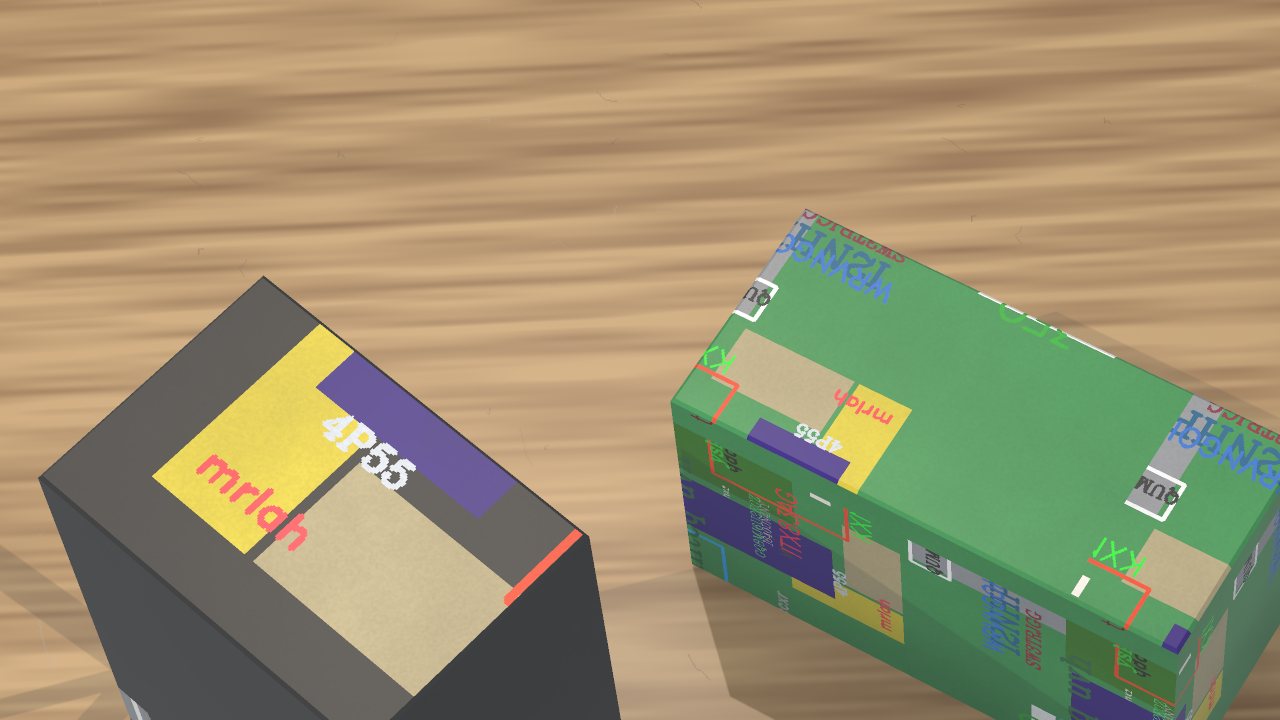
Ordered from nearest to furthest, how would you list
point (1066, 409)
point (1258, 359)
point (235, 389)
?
point (235, 389) → point (1066, 409) → point (1258, 359)

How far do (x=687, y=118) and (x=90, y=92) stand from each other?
0.491 feet

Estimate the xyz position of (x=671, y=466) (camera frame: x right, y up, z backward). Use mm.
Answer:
(7, -25, -1034)

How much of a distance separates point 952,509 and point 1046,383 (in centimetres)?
3.7

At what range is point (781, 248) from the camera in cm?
97.4

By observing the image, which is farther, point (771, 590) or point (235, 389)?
point (771, 590)

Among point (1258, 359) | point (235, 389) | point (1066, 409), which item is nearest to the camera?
point (235, 389)

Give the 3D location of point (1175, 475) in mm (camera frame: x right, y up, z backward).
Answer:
(113, -24, -937)

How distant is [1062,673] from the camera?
95.5 centimetres

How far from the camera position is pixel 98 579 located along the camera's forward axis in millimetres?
879

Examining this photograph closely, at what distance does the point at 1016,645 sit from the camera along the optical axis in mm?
956

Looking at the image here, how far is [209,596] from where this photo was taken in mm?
840

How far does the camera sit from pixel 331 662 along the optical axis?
831 mm

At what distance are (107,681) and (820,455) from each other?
183 mm

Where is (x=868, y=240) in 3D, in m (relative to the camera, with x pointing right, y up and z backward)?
(0.050, 0.026, -0.973)

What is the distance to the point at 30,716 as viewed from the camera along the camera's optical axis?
1013 millimetres

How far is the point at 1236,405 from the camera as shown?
103.2 cm

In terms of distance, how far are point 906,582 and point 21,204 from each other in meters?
0.26

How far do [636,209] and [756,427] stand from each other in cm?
13.4

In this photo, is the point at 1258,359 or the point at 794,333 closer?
the point at 794,333

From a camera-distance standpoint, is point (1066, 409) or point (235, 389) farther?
point (1066, 409)

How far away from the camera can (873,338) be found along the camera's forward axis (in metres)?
0.96

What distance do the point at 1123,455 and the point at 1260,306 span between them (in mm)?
118
